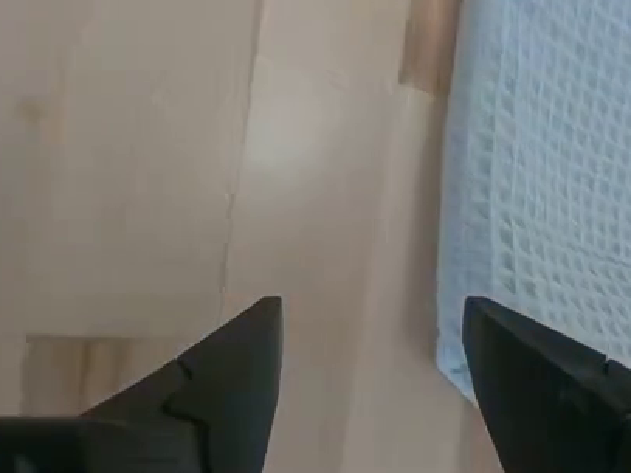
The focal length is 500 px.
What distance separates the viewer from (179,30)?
0.125 m

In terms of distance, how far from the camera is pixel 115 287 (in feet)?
0.411

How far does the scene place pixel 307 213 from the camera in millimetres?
142

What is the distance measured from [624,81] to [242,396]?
7.39 inches

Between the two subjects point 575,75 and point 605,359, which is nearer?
point 605,359

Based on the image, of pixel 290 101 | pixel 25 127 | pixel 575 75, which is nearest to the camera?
pixel 25 127

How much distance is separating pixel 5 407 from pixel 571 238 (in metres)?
0.181

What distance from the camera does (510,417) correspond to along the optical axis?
8.4 cm

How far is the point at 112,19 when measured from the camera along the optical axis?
120 millimetres

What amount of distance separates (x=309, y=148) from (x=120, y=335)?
70mm

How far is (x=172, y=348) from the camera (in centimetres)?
13.2

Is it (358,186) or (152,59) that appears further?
(358,186)

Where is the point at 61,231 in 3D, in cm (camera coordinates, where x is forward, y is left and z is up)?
(12.0, 6.0, 0.1)

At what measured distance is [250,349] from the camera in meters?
0.079

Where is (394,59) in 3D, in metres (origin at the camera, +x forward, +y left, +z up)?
(0.148, -0.024, 0.053)

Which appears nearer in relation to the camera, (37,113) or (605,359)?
(605,359)

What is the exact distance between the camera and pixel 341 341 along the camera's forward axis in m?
0.150

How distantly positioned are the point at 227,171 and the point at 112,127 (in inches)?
1.16

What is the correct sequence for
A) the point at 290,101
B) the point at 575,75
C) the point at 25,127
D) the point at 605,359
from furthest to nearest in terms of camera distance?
the point at 575,75 → the point at 290,101 → the point at 25,127 → the point at 605,359

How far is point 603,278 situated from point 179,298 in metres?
0.157

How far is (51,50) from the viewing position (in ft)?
0.379

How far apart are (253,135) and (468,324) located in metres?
0.073

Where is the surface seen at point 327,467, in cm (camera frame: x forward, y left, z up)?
(15.2, -0.4, -6.9)
